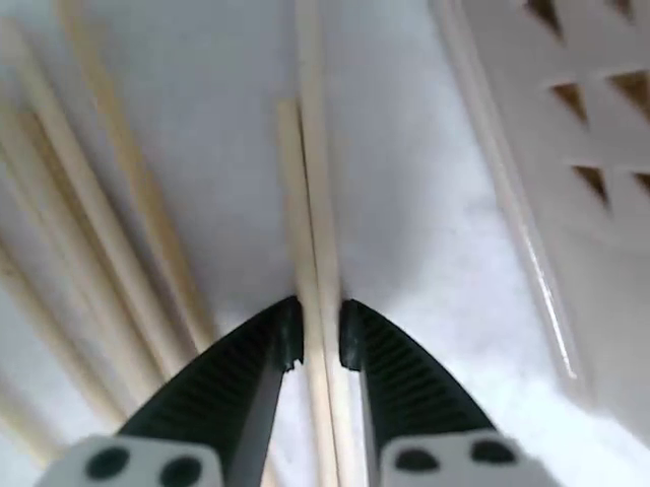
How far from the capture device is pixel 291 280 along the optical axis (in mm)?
125

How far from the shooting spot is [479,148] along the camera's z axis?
11.9 cm

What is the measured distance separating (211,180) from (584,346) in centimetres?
11.2

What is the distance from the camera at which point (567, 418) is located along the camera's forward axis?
0.142 m

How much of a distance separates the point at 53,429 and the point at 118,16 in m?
0.111

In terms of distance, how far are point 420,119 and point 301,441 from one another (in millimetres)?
100

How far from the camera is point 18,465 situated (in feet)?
0.422

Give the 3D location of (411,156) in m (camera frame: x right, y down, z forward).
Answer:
(0.020, -0.022, 0.118)

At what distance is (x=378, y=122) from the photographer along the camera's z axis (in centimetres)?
11.5

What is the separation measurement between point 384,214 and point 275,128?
1.41 inches

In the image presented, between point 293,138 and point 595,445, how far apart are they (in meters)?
0.134

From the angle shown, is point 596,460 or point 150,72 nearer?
point 150,72

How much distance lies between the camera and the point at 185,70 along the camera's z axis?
0.107 meters

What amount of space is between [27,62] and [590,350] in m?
0.159

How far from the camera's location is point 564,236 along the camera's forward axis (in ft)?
0.378

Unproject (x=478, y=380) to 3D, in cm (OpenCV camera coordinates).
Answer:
(4.3, 4.1, 13.6)

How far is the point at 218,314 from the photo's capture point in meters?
0.128

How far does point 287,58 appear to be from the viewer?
0.109 meters

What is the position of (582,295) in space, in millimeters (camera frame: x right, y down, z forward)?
(65, 14, 120)
